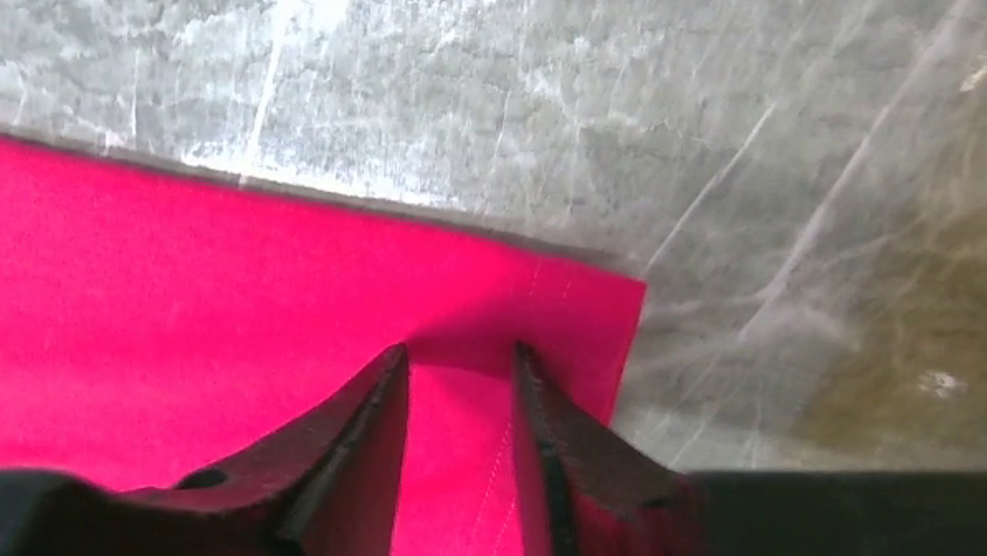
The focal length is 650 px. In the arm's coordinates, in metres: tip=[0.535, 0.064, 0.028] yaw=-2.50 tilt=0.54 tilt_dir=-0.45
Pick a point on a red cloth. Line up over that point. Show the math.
Red cloth: at (139, 321)
Going straight down, the gripper lands at: (466, 347)
Error right in the image ~ -0.092 m
Error up in the image ~ -0.003 m
Image right, in the arm's axes = (cos(yaw), sin(yaw)) = (cos(-2.50), sin(-2.50)) = (-0.801, -0.598)
Image up, in the arm's axes = (-sin(yaw), cos(yaw)) = (0.598, -0.801)
Move = error right * image right + error up * image up = -0.092 * (-0.801, -0.598) + (-0.003) * (0.598, -0.801) = (0.072, 0.057) m
Target = tip + move = (0.535, 0.064) + (0.072, 0.057) = (0.607, 0.121) m
Length of the move = sqrt(0.072**2 + 0.057**2) = 0.092 m
Lined up before the move (within 0.02 m)? 0.092 >= 0.02, so no
